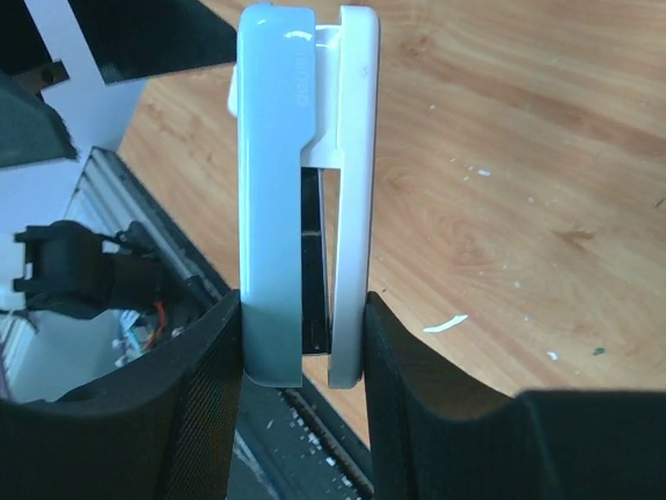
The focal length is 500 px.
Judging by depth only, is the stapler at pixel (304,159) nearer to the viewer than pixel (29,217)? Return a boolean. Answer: True
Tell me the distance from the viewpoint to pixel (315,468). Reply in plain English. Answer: In camera coordinates, pixel (315,468) has a depth of 39.8 centimeters.
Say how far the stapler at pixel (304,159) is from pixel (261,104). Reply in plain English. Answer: From the stapler at pixel (304,159) to pixel (261,104) it is 1.7 centimeters.
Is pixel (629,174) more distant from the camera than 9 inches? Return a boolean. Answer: True
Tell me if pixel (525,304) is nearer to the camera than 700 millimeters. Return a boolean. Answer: True
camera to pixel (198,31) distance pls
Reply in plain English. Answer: Along the camera's viewing axis, pixel (198,31) is 18.7 centimeters out.
